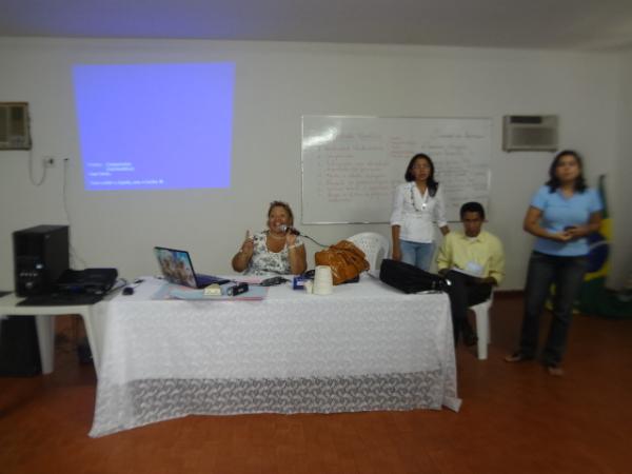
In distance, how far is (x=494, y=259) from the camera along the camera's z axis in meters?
3.04

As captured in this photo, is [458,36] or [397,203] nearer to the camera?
[397,203]

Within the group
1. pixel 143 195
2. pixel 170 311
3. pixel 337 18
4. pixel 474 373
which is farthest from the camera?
pixel 143 195

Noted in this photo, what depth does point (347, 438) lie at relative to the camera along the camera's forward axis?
2.04 metres

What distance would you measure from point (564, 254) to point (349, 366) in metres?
1.55

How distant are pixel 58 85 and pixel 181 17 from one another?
4.58ft

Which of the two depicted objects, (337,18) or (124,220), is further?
(124,220)

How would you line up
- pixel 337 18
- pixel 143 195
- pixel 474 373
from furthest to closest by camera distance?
1. pixel 143 195
2. pixel 337 18
3. pixel 474 373

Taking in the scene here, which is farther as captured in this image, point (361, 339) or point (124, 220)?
point (124, 220)

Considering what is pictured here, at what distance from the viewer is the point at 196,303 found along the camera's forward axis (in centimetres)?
209

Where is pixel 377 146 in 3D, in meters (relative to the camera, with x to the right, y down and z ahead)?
(0.59, -0.86, 4.18)

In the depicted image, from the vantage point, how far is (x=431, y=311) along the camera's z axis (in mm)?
2156

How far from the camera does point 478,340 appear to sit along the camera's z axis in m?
3.00

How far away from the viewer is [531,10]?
3.27 metres

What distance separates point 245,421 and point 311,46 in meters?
3.25

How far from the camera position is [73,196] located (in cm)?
397

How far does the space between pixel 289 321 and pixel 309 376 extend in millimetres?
310

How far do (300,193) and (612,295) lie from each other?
306 centimetres

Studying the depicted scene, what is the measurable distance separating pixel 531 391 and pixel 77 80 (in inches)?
168

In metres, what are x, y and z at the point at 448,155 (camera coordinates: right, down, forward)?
(1.29, -0.80, 4.26)

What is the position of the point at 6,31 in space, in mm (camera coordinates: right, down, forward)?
(-2561, -1706, 3605)

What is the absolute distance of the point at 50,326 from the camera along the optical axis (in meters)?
2.76

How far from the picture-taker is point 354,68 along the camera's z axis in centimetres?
408
